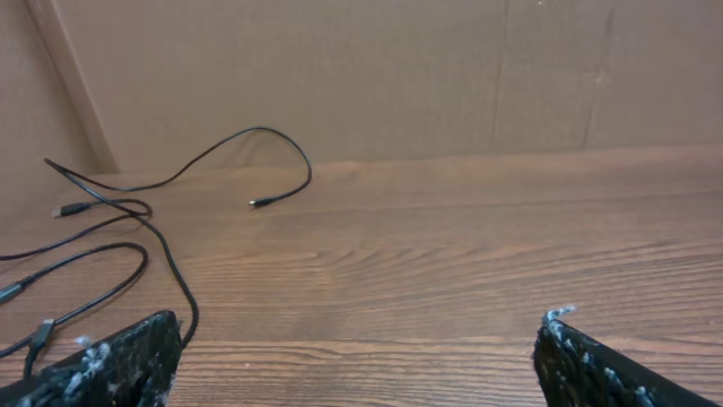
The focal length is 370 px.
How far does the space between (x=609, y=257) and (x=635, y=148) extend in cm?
31.3

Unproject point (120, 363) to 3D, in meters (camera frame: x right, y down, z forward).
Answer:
(-0.048, 0.032, 0.072)

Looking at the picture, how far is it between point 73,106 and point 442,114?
2.059 ft

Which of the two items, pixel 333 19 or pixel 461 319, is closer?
pixel 461 319

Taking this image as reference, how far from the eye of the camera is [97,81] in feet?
1.967

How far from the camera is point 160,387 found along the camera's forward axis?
0.285 feet

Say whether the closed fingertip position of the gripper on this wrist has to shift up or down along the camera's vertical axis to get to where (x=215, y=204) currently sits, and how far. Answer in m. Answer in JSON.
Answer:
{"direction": "up", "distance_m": 0.034}

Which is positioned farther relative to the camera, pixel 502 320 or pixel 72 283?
pixel 72 283

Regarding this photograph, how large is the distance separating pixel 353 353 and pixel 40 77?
691 millimetres

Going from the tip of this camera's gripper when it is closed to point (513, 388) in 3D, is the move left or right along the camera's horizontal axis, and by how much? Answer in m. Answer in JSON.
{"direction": "right", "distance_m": 0.106}

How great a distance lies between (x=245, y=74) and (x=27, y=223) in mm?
389

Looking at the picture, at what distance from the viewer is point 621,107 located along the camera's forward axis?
22.05 inches

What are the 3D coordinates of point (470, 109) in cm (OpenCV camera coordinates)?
(17.0, -14.9, 57.7)

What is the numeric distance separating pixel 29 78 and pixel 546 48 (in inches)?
31.66

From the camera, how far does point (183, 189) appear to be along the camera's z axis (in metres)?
0.589

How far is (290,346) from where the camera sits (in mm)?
302

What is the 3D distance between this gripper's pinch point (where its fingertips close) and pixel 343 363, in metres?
0.209

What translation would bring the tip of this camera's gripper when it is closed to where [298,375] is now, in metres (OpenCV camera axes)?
(-0.047, 0.097, 0.182)

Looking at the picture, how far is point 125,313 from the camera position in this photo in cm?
35.0

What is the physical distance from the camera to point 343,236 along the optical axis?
434 mm

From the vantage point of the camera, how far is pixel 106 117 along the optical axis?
627 mm

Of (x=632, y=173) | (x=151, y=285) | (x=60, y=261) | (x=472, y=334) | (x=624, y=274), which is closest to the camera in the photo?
(x=472, y=334)

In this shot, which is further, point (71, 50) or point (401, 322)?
point (71, 50)

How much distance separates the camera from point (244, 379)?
0.913ft

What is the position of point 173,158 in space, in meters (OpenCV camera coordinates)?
(-0.339, -0.081, 0.655)

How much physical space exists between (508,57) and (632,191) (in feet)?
0.818

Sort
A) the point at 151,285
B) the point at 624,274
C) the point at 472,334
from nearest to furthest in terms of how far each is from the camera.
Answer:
the point at 472,334 → the point at 624,274 → the point at 151,285
